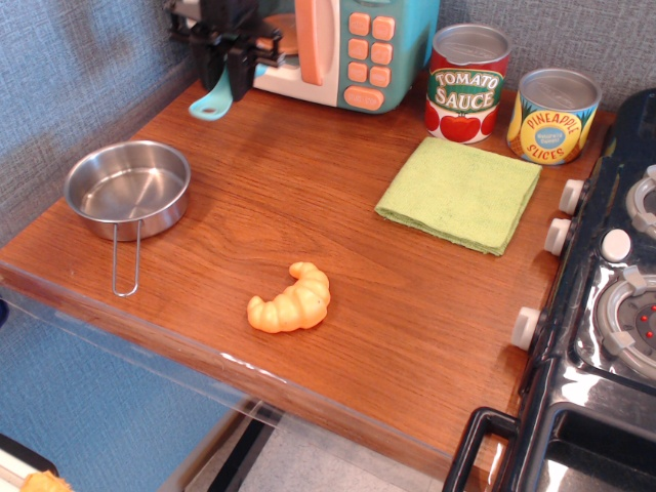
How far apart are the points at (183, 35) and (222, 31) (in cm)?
4.6
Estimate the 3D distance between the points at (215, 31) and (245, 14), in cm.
2.8
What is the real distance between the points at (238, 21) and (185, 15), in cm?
4.4
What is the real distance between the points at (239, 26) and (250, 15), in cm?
1.8
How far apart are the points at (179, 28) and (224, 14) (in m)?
0.060
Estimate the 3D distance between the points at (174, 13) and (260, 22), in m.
0.070
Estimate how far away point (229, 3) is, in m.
0.466
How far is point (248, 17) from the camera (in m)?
0.494
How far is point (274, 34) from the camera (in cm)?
48.0
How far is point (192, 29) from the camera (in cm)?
51.4
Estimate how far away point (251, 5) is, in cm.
49.7
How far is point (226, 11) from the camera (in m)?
0.471
